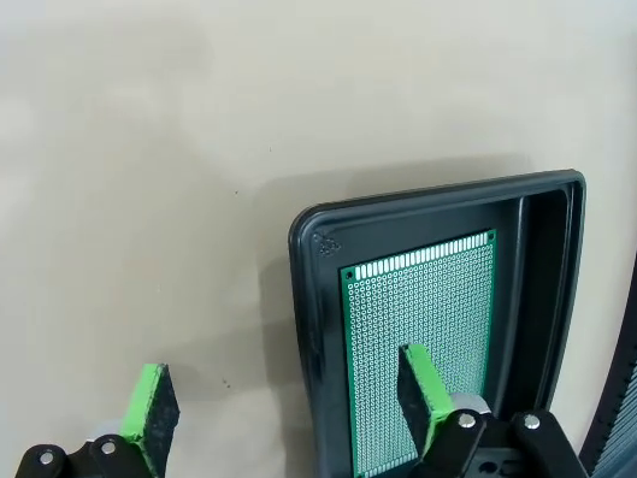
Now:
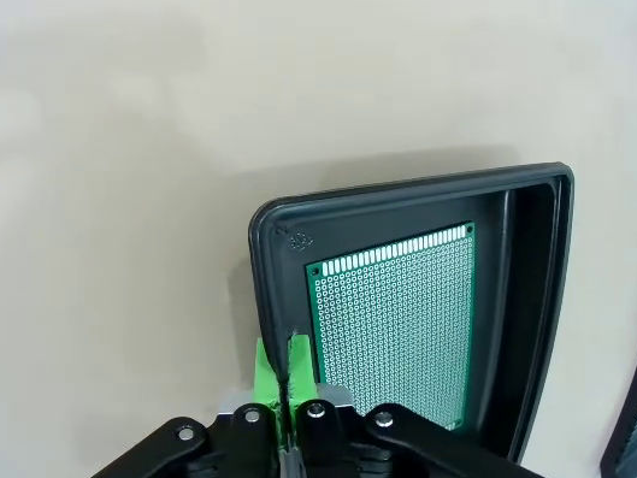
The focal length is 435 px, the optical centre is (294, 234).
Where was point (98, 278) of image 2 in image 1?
out of view
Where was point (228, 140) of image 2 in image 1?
[76, 200]
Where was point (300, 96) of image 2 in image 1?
[154, 150]
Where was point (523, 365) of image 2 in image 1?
moved
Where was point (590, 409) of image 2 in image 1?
hidden
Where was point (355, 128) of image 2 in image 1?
[220, 182]
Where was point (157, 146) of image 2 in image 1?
[7, 207]
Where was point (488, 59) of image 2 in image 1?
[397, 94]
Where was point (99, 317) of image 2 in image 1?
out of view
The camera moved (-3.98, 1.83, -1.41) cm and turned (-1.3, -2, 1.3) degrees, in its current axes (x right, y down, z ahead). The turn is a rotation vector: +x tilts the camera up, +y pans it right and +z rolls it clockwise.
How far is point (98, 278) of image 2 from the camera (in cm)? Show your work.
Match in image 1: out of view, so can't triangulate
Estimated depth ~ 13.0 cm
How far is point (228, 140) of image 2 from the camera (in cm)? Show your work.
Match in image 1: (76, 200)
Lens distortion: too large to triangulate
Estimated depth ~ 13.4 cm
